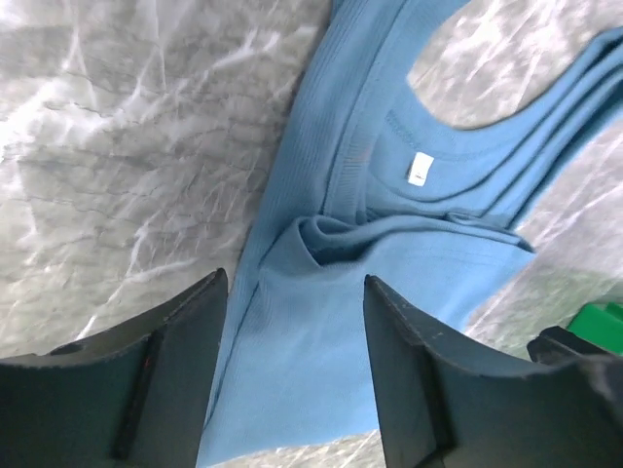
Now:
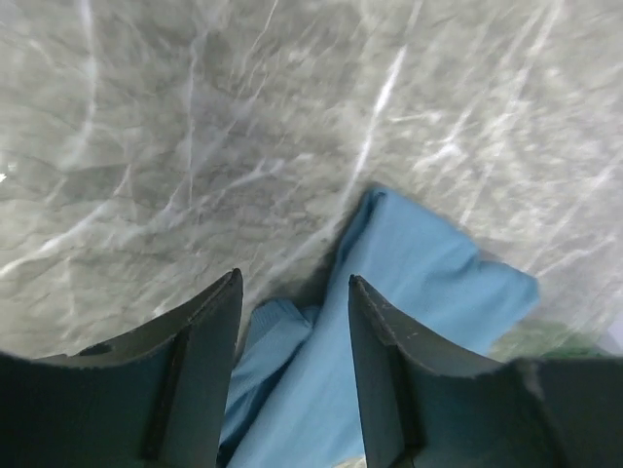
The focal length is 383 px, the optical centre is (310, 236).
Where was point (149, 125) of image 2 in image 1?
out of view
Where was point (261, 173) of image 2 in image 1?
[252, 50]
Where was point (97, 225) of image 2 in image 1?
[47, 113]
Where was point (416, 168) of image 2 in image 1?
[446, 56]
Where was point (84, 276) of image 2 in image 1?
[40, 183]
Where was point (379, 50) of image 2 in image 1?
out of view
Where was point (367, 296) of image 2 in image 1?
on the gripper
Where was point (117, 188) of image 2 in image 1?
[65, 61]
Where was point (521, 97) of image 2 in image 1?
out of view
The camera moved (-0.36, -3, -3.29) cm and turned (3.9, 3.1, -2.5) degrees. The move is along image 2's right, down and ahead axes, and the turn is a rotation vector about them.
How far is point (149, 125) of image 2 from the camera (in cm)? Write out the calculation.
In image 1: out of view, so can't triangulate
Depth ~ 14.1 cm
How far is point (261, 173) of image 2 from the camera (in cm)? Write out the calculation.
In image 1: (252, 50)
Lens distortion: small
Corrected for the turn = (252, 50) rotated by (-3.9, -3.1, 2.5) degrees = (240, 77)
Disparity in y = 77 - 173 = -96 px
Pixels from centre = 77 - 236 = -159 px
Depth = (focal length * move down - pixels from centre * move ahead) / disparity = (383 * (-3) - (-159) * (-3.29)) / (-96) = (-1149 - 523.11) / (-96) = -1672.11 / (-96) = 17.4 cm
